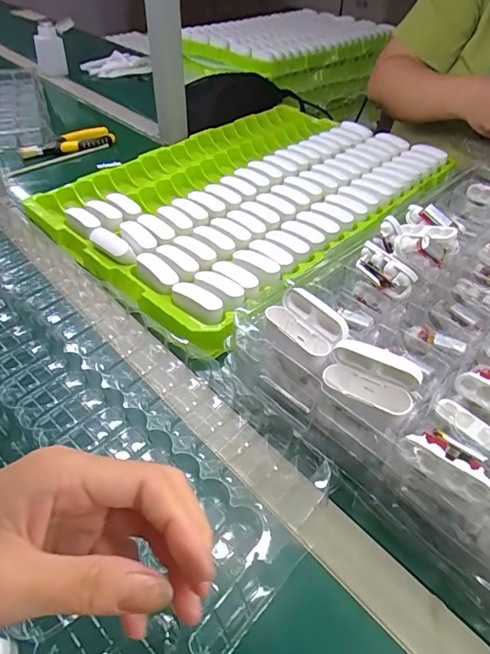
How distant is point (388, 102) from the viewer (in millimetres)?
810

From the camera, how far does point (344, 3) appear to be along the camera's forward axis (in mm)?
2221

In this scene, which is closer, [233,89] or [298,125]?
[298,125]

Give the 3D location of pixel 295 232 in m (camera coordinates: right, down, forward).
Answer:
(0.064, -0.121, 0.557)

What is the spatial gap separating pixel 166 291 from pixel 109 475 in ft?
1.037

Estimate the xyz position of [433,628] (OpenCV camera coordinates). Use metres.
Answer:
(0.123, 0.196, 0.284)

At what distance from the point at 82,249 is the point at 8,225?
147mm

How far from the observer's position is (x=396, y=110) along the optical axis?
0.822 m

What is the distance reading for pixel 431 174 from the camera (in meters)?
0.680

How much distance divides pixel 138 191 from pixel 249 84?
455 mm

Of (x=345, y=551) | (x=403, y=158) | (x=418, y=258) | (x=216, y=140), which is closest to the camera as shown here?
(x=345, y=551)

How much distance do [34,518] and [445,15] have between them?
897mm

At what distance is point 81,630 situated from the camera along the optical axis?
10.78 inches

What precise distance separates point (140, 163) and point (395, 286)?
1.613ft

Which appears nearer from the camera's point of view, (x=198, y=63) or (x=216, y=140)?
(x=216, y=140)

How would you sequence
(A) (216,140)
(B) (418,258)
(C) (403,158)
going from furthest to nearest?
(A) (216,140) → (C) (403,158) → (B) (418,258)

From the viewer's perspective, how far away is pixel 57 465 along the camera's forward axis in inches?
7.02

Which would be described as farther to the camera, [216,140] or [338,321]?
[216,140]

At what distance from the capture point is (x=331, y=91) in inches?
45.46

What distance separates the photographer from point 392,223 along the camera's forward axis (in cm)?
43.5

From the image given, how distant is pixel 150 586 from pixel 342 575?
185mm

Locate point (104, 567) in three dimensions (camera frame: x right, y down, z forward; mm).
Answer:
(-55, 94, 170)

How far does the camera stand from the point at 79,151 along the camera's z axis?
2.585 feet
